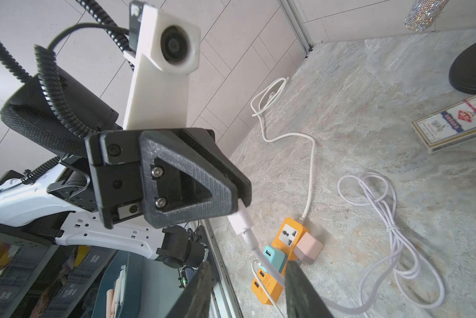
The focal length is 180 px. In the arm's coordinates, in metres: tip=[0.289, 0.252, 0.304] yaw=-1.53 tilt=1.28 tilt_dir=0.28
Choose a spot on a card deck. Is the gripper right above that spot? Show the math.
Card deck: at (461, 121)
Spot straight below the gripper: (376, 316)
Offset right in the image ≈ 0.216 m
Offset up in the image ≈ 0.214 m
Image right, in the arm's axes = (cos(yaw), sin(yaw)) = (cos(-1.53), sin(-1.53)) = (0.041, -0.999)
Image up, in the arm's axes = (-sin(yaw), cos(yaw)) = (0.999, 0.041)
Move = offset right · image right + offset up · image up = 0.216 · (0.041, -0.999) + 0.214 · (0.999, 0.041) = (0.223, -0.207) m
Goal = tip + move = (0.289, 0.252) + (0.223, -0.207) = (0.512, 0.045) m
Distance to move = √(0.223² + (-0.207)²) = 0.304 m
Lined up (within 0.02 m)? 0.304 ≥ 0.02, so no
